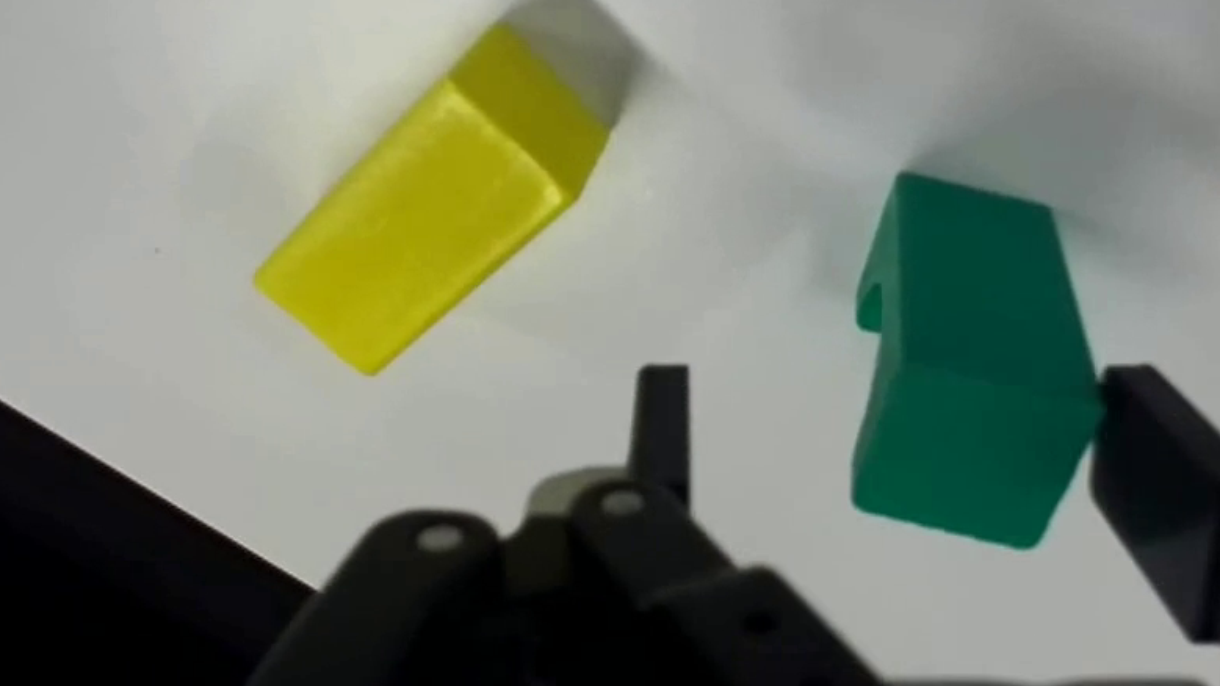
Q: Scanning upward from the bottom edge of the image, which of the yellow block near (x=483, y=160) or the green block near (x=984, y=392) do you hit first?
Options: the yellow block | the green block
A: the green block
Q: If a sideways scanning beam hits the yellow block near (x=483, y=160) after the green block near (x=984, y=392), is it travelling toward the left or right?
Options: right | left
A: left
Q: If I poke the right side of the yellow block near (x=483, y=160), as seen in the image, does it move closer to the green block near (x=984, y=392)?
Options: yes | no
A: no
